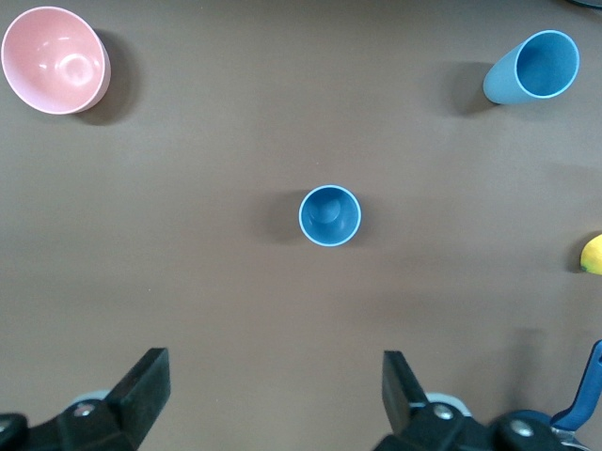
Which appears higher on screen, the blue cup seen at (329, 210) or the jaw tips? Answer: The blue cup seen at (329, 210).
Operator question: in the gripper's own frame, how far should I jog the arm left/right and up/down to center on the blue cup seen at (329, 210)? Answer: 5.5 centimetres right, 3.8 centimetres up.
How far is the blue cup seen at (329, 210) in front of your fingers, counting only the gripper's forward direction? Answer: About 40.3 centimetres.
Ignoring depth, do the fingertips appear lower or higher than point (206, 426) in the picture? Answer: Higher.
